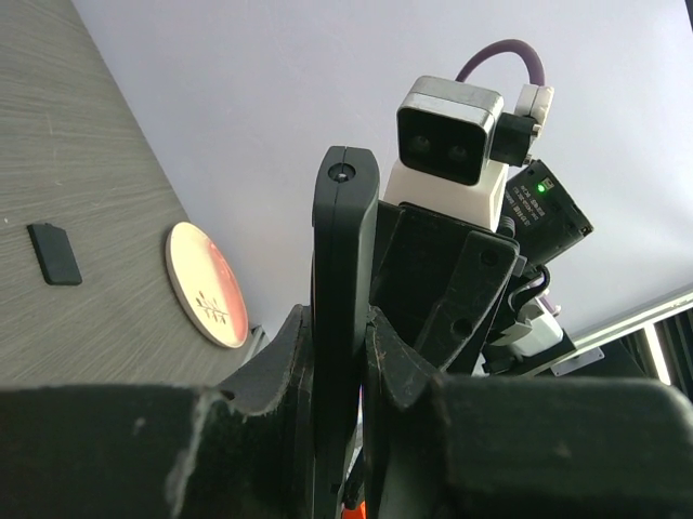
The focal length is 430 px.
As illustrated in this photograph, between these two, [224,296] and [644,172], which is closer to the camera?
[224,296]

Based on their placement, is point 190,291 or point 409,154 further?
point 190,291

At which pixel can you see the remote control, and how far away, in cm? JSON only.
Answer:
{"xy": [344, 239], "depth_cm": 8.9}

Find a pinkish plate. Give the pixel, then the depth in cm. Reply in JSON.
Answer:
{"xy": [207, 283], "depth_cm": 65.7}

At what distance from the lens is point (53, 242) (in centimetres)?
37.7

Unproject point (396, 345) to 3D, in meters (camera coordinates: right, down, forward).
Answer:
(0.012, 0.020, 0.102)

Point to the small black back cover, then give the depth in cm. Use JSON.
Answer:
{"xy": [54, 252], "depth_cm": 37.4}

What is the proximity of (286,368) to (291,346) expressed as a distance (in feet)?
0.04

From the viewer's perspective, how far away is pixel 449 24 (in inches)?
27.71

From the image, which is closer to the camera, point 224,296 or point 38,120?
point 38,120

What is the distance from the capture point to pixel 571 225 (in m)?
0.24

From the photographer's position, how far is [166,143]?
2.376ft

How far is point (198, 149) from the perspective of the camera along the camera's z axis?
2.399 ft

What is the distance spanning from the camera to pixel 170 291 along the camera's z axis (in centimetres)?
55.4

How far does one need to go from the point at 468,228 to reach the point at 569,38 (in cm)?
71.0

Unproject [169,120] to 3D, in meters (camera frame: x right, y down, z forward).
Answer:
(-0.303, -0.240, 0.717)

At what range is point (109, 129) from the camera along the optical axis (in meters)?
0.58

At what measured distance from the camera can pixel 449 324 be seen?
0.602ft

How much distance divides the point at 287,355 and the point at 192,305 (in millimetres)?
514

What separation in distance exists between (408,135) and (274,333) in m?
0.67
